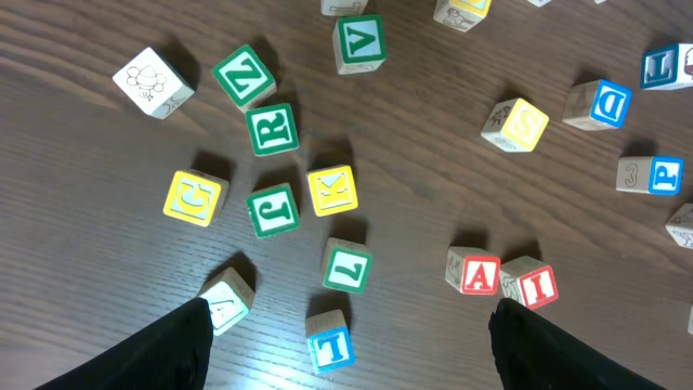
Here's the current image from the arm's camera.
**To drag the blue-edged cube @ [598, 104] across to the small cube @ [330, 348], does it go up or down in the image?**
down

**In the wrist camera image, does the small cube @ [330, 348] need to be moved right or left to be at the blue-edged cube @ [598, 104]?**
right

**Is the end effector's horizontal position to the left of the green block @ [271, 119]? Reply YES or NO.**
NO

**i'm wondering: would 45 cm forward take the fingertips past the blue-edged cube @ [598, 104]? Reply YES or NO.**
YES

